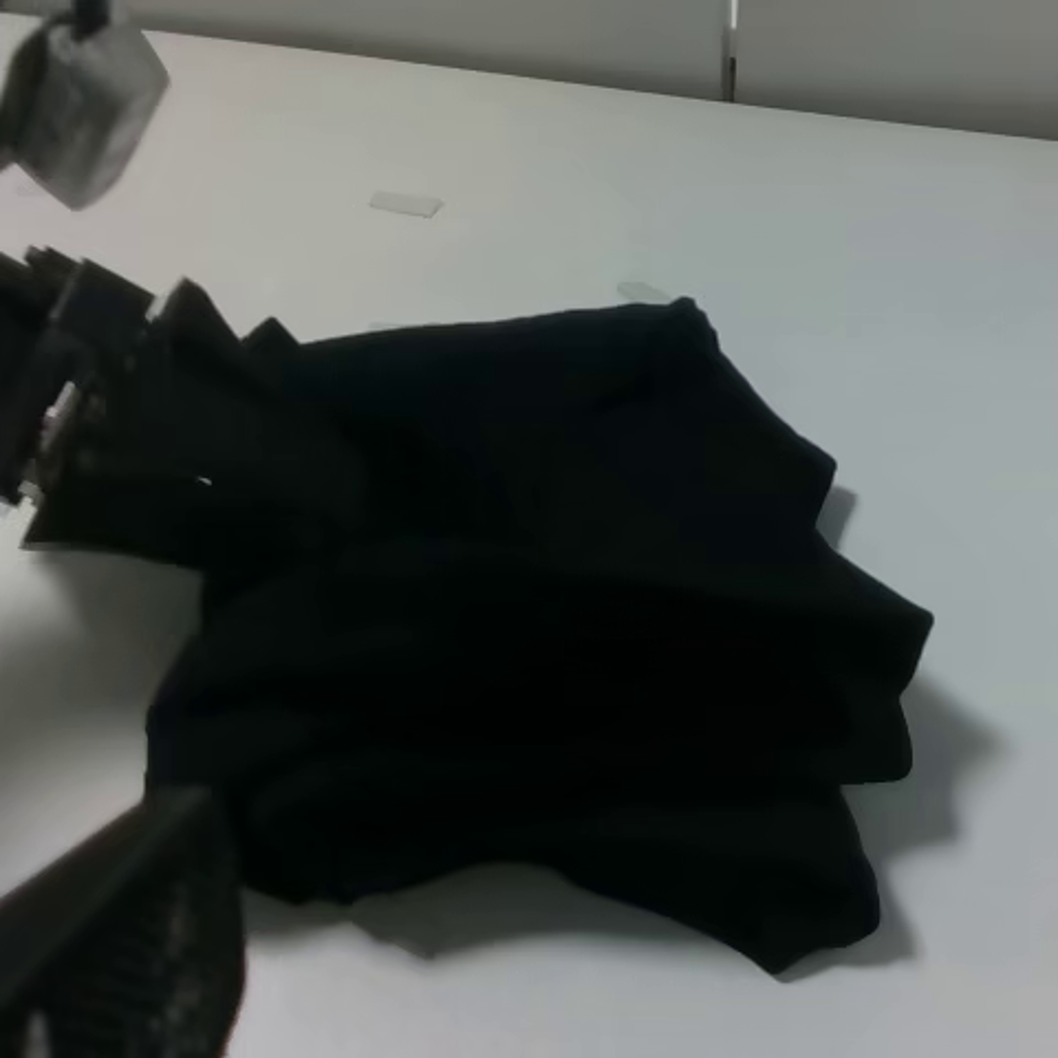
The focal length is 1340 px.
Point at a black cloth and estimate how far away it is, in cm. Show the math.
Pixel: (589, 655)
Edges: (275, 569), (914, 664)
Apparent span = sqrt((914 - 275)^2 + (664 - 569)^2) = 646 px
Real span: about 17.9 cm
Distance = focal length * real span / apparent span = 1340 * 17.9 / 646 = 37.1 cm
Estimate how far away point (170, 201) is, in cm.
63.0
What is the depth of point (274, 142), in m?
0.668
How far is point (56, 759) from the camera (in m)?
0.398
